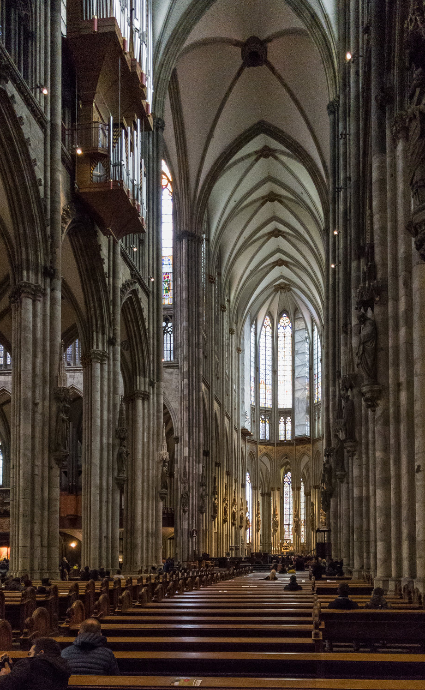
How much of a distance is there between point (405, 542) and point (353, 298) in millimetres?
9361

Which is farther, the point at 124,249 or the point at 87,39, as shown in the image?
the point at 124,249

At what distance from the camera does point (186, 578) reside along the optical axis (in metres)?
16.9

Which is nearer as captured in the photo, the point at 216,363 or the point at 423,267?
the point at 423,267

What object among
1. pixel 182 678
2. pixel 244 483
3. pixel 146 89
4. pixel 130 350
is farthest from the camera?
pixel 244 483

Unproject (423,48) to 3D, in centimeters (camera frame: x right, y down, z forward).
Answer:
(176, -246, 684)

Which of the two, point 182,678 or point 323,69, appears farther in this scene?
point 323,69

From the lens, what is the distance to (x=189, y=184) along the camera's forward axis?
40.2 metres

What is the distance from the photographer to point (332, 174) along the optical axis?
29676 mm

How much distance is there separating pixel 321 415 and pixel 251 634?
55488 millimetres

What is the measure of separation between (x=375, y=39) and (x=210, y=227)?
31844mm

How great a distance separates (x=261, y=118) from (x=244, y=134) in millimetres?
1135

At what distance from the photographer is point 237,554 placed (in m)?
55.8

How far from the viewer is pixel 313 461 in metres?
63.2

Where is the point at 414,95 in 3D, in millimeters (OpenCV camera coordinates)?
(1788, -2210, 7296)

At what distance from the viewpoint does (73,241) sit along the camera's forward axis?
23.5 m

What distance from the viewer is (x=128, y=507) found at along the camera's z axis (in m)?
28.9

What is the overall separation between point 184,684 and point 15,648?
6717 millimetres

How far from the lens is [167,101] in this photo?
36395 mm

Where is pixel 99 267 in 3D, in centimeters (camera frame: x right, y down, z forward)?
(-332, -228, 2425)

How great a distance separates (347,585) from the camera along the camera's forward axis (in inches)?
385

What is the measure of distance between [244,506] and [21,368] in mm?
44430

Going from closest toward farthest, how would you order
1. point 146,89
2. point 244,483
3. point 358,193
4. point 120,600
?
point 120,600 → point 358,193 → point 146,89 → point 244,483
